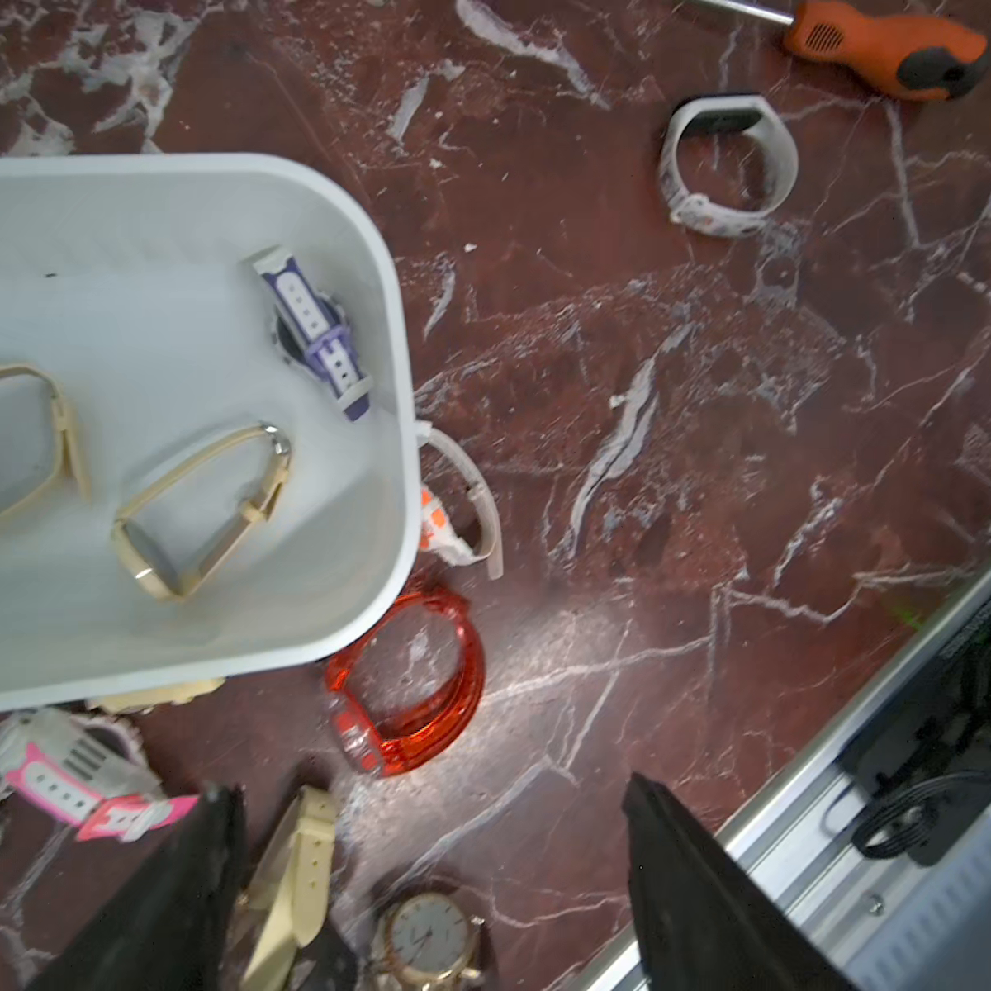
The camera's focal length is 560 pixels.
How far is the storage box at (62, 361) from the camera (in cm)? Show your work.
Physical size: about 16.8 cm
Edges: (55, 158), (74, 701)
Size in the image = sqrt((74 - 55)^2 + (701 - 158)^2) = 543 px
Depth = focal length * physical size / size in the image = 560 * 16.8 / 543 = 17.3 cm
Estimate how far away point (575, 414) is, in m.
0.28
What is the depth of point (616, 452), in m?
0.28
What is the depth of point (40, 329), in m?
0.23
